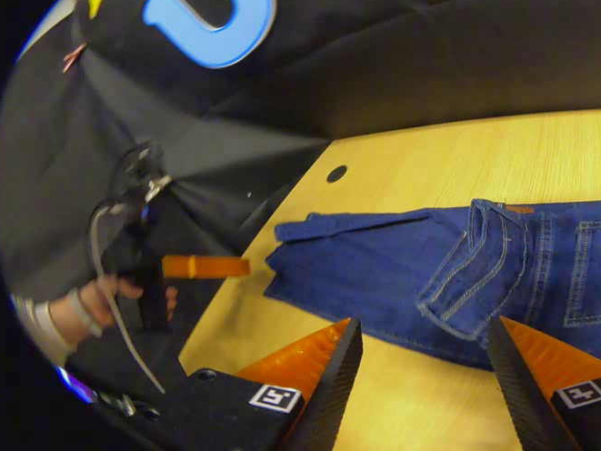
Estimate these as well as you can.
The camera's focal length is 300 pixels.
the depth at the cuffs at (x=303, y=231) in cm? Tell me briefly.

Maybe 51.6 cm.

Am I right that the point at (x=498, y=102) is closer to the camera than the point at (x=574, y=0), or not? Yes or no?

No.

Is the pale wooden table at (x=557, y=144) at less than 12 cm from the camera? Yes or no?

No.

